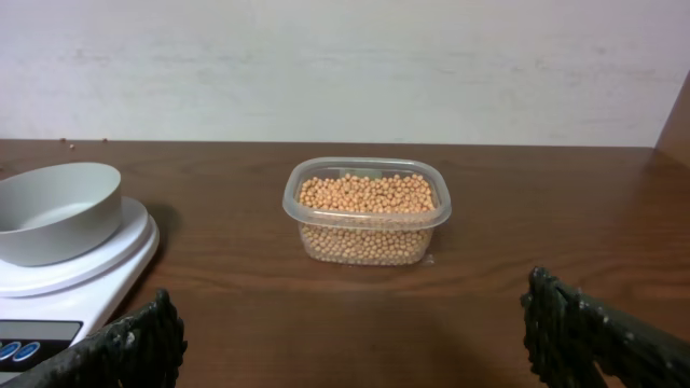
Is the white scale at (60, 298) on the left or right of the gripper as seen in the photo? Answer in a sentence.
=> To center on the white scale at (60, 298), the arm must translate left.
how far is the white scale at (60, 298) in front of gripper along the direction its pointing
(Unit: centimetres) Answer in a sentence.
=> The approach depth from the fingertips to the white scale at (60, 298) is about 15.0cm.
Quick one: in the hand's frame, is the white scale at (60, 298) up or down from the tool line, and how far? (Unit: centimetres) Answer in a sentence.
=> The TCP, moving up or down in the gripper's own frame to center on the white scale at (60, 298), needs to go 12.7cm down.
